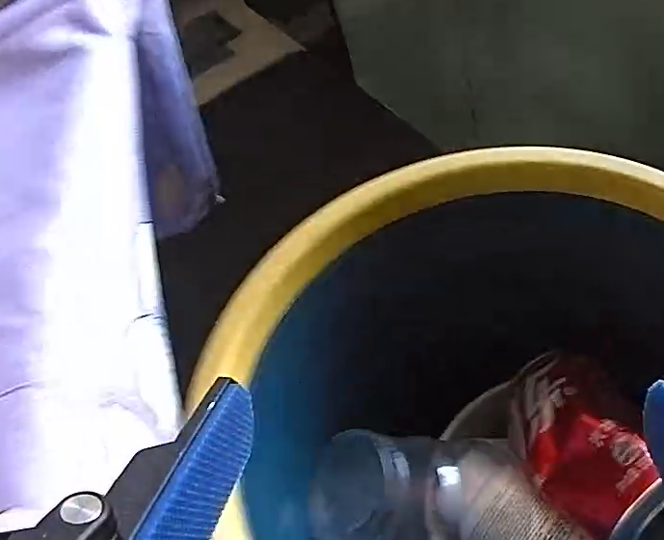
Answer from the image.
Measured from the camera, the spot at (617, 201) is 227 millimeters away.
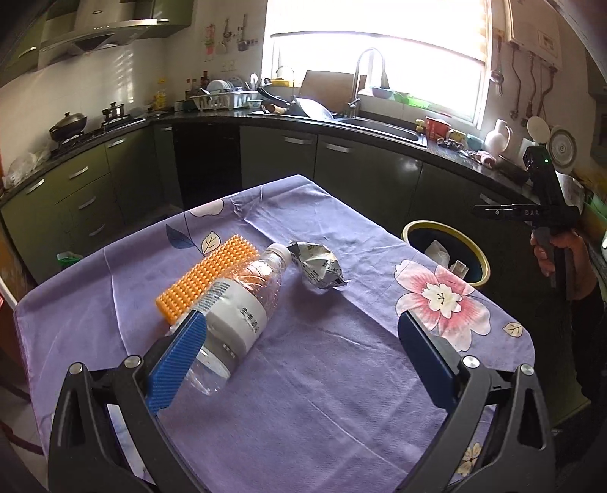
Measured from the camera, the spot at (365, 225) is 409 millimeters away.
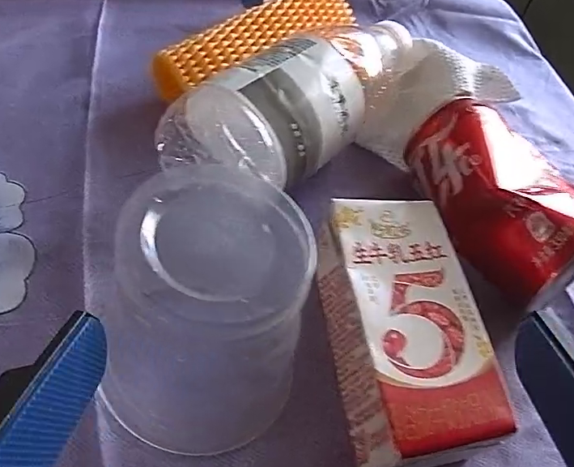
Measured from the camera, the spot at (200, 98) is 210 millimeters away.
